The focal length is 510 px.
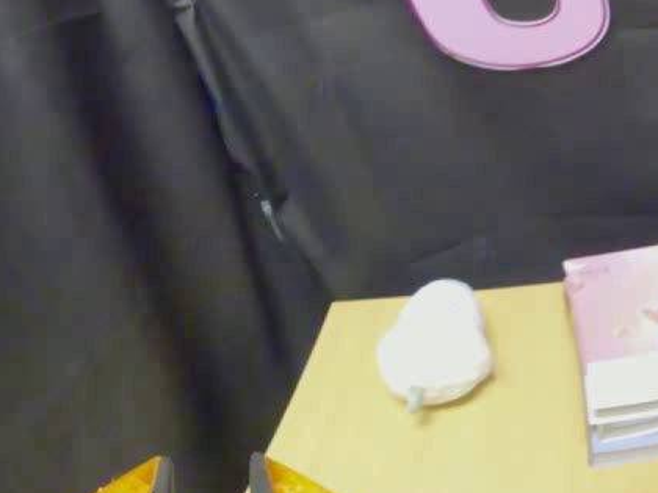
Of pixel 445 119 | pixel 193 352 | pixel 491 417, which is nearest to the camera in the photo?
pixel 491 417

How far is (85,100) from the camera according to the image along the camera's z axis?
0.489 meters

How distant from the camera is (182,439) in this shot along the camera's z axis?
0.560m

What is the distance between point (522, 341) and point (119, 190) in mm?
536

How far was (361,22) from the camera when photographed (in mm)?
665

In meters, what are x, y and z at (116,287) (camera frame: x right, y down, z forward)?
(-0.218, 0.048, 0.497)

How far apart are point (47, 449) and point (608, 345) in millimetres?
558

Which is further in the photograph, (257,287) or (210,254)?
(257,287)

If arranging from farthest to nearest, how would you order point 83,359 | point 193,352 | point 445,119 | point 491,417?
point 445,119 > point 193,352 > point 491,417 > point 83,359

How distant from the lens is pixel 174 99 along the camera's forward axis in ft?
2.042

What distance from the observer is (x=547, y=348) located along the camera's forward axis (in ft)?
1.984

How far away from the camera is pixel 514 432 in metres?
0.510

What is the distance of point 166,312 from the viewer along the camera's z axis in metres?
0.576

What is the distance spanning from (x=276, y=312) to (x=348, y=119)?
367mm

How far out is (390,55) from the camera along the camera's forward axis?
2.259 ft

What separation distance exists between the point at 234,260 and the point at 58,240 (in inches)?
11.83

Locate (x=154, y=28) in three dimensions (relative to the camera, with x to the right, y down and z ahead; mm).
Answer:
(-215, -338, 600)

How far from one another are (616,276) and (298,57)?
1.780ft

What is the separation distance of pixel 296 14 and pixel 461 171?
36.0cm

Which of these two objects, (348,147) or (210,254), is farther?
(348,147)

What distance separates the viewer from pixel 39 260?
0.417 m

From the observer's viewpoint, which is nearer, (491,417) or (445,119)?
(491,417)

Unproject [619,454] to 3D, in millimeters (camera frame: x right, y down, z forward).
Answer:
(303, 222, 410)
